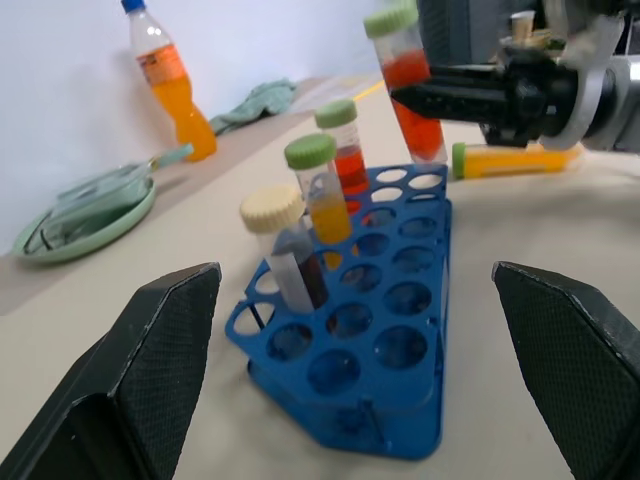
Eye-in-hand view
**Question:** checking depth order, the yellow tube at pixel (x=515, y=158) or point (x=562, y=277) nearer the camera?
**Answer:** Point (x=562, y=277)

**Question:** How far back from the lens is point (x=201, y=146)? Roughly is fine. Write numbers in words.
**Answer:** Seventy centimetres

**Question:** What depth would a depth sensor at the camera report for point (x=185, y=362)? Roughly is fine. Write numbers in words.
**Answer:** Eight centimetres

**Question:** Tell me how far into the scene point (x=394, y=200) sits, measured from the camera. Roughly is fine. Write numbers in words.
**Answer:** Thirty-one centimetres

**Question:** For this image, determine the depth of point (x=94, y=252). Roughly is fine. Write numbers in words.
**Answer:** Fifty-three centimetres

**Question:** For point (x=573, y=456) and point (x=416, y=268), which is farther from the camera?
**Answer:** Point (x=416, y=268)

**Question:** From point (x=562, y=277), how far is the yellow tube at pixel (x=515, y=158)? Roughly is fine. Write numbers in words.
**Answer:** Thirty-four centimetres

